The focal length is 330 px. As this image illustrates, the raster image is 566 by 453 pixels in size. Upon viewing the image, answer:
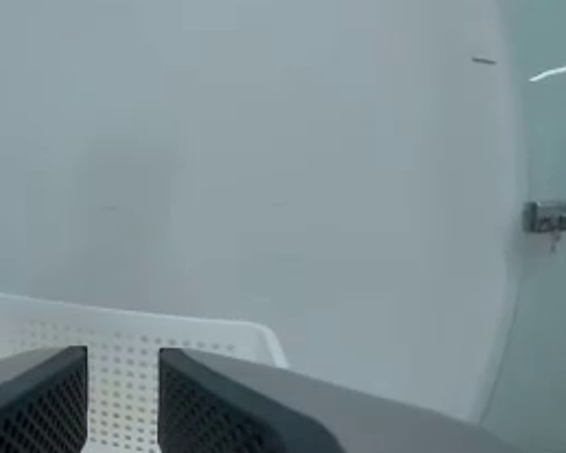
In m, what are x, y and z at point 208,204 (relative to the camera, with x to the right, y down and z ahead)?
(-0.181, -0.053, 0.829)

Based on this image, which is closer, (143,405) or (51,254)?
(143,405)

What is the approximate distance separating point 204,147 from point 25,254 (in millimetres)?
615

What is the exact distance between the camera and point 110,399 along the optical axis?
35.4 centimetres

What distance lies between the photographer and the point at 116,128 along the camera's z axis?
2.453ft

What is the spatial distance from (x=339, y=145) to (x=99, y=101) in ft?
2.07

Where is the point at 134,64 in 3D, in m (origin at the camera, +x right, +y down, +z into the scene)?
(-0.351, -0.419, 0.726)

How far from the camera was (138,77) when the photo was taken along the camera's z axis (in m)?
0.73

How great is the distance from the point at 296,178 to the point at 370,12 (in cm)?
47.7

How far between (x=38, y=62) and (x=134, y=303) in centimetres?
74.8

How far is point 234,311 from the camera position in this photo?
89.3 centimetres

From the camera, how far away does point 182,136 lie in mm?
786

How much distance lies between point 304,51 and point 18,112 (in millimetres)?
807

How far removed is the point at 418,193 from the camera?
922 millimetres

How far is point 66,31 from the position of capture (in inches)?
26.22

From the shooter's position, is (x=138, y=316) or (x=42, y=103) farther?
(x=42, y=103)

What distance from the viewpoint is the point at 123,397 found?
0.36 m

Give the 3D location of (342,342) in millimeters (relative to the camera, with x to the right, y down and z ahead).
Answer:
(171, 312, 962)

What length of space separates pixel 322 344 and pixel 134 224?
605mm

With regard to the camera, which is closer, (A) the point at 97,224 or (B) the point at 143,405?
(B) the point at 143,405

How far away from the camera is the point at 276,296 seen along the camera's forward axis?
905mm
